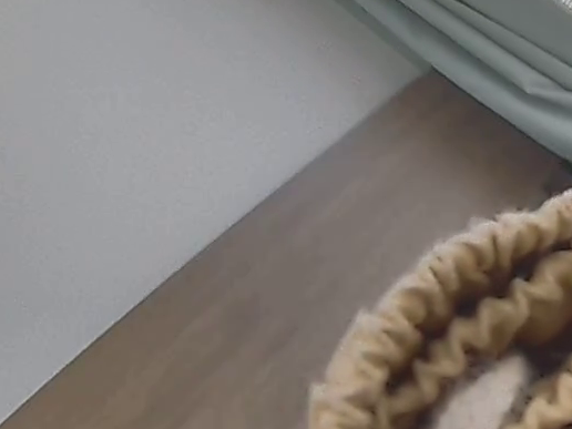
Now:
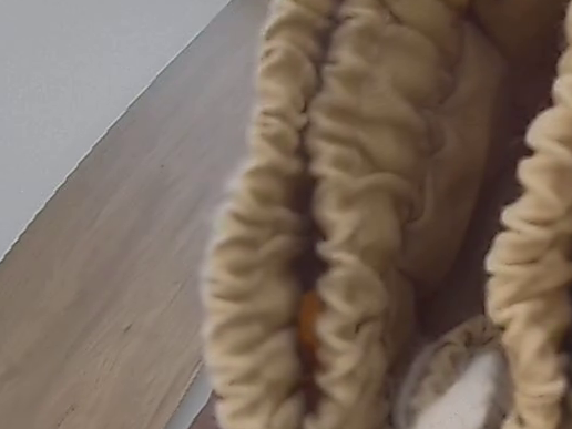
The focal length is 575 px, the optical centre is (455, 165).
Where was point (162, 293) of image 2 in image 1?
[232, 428]
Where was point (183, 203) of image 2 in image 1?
[270, 338]
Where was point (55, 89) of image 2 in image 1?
[162, 190]
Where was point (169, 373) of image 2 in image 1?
out of view
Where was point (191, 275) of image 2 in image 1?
[265, 415]
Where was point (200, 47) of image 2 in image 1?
[313, 174]
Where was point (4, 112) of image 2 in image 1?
[108, 203]
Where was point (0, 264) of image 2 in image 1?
[74, 360]
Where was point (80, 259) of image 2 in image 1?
[155, 375]
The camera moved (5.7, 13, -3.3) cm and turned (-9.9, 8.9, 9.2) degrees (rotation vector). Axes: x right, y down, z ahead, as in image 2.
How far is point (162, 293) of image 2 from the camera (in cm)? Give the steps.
Match in image 1: (232, 428)
Lens distortion: too large to triangulate
Depth by eye ~ 89.8 cm
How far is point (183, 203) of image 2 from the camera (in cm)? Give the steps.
Match in image 1: (270, 338)
Lens distortion: too large to triangulate
Depth by eye ~ 97.7 cm
